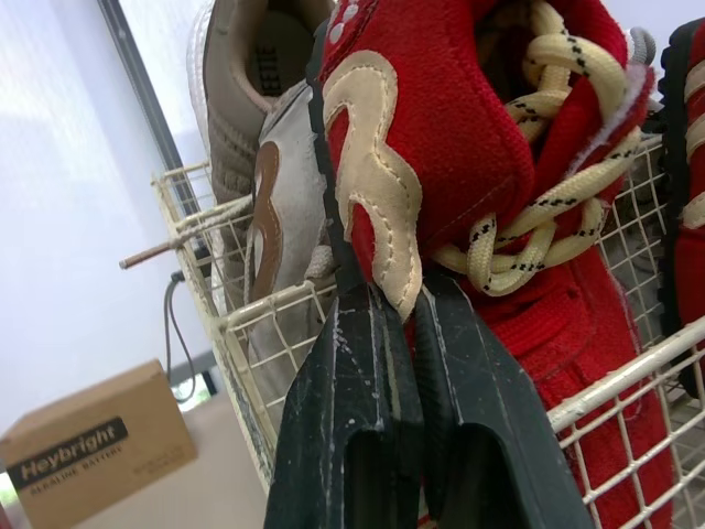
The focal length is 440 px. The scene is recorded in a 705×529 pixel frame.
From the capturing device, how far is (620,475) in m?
0.104

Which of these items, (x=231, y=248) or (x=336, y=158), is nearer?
(x=336, y=158)

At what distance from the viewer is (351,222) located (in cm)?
8.9

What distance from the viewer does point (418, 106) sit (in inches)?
2.99

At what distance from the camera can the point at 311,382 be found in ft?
0.210

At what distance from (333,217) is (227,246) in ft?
0.313

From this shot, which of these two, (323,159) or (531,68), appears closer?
(531,68)

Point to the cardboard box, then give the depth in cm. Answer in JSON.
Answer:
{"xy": [116, 419], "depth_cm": 37.5}

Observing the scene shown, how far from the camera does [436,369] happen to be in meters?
0.063

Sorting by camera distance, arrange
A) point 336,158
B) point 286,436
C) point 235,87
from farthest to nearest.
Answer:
1. point 235,87
2. point 336,158
3. point 286,436

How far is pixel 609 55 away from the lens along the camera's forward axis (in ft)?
0.242

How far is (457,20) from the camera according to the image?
2.83 inches

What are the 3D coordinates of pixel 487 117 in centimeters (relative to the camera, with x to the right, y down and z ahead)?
(2.1, -2.3, 7.0)

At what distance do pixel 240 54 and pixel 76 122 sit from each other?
26.48 inches

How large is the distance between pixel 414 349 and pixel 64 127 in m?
0.820

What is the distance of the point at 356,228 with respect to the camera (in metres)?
0.087

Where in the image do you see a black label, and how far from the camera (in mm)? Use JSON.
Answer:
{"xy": [68, 453], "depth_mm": 360}

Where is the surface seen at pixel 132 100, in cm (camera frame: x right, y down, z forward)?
(-38.3, -27.6, 73.8)
